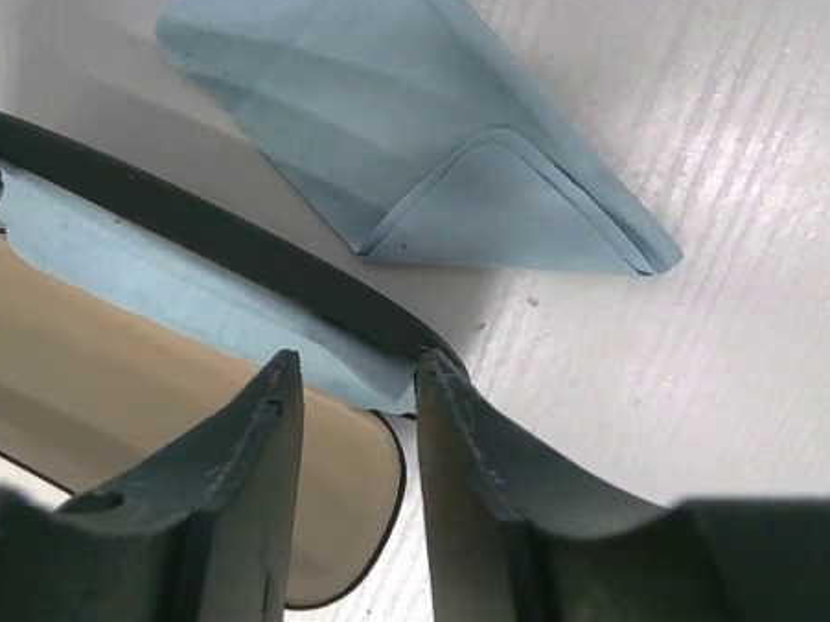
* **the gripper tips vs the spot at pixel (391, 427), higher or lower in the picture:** higher
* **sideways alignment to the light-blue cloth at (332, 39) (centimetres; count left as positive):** +0.7
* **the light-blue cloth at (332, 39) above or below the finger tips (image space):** above
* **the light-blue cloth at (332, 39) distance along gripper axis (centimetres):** 8.5
